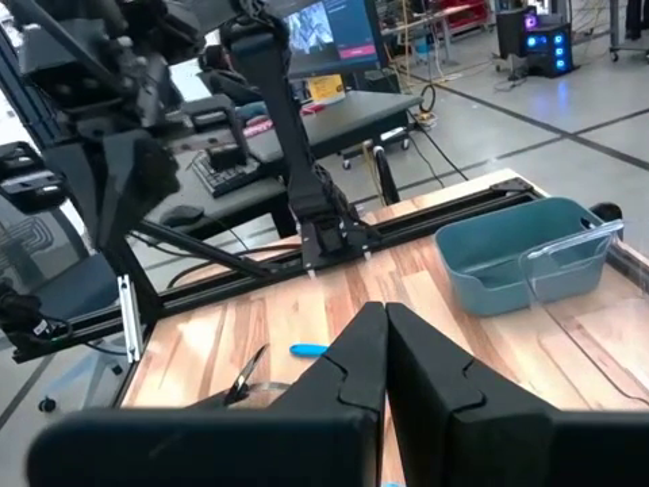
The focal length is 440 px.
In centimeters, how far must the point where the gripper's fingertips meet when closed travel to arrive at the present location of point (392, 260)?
66.9

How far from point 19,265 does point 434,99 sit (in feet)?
14.366

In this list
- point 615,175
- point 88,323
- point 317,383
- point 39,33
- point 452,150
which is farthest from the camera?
point 452,150

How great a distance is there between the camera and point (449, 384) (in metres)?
0.063

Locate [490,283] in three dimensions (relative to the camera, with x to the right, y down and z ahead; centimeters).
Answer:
(23.8, 5.7, 62.0)

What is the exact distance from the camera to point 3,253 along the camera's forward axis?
2.033m

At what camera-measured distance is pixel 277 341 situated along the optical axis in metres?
0.667

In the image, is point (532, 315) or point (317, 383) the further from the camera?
point (532, 315)

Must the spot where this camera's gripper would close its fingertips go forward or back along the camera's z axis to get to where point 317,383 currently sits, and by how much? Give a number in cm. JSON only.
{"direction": "back", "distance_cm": 4.4}

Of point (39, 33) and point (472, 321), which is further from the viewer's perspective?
point (472, 321)

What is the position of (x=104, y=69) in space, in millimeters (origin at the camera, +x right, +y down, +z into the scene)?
(-142, -112, 289)

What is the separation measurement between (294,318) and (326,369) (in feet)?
2.127

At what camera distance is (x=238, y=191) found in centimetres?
116.8

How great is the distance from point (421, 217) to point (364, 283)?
0.687 feet

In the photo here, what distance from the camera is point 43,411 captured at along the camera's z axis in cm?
218.6

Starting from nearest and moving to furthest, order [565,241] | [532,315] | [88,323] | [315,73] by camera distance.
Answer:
[565,241] → [532,315] → [88,323] → [315,73]

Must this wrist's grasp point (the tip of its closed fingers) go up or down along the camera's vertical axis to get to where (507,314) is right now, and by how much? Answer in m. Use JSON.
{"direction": "down", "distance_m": 0.074}

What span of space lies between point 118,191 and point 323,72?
90.5 cm

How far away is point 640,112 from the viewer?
314.9 cm

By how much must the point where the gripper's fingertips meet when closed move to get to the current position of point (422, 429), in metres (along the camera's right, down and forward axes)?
(0.000, 0.011, -0.039)

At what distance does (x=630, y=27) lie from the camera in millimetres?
4512

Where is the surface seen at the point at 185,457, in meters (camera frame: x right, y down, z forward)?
(-0.011, 0.017, 0.036)

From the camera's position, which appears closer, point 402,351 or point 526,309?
point 402,351

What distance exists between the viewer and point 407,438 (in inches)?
3.12

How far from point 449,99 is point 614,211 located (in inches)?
189.20

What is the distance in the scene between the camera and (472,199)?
844 mm

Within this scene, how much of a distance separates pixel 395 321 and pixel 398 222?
781 millimetres
